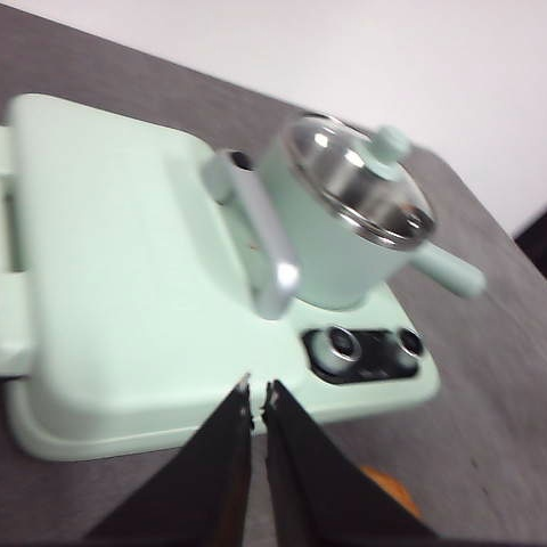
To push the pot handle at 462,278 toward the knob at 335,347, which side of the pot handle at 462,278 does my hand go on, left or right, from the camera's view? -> Right.
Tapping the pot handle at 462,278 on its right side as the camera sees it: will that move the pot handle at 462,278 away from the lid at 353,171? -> No.
